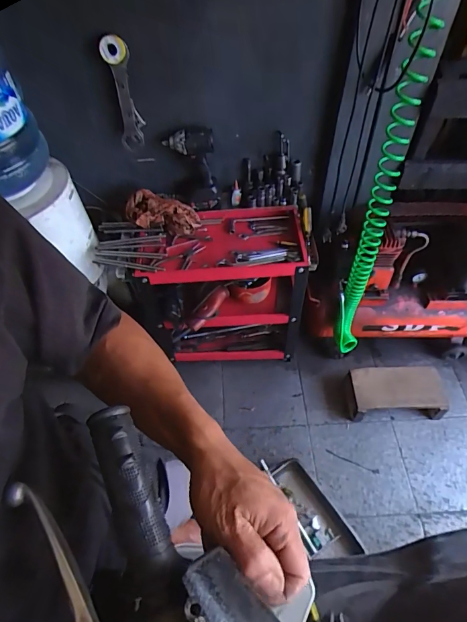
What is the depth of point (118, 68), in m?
0.973
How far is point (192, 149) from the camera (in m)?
1.100
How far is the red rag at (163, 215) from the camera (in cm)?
118.2
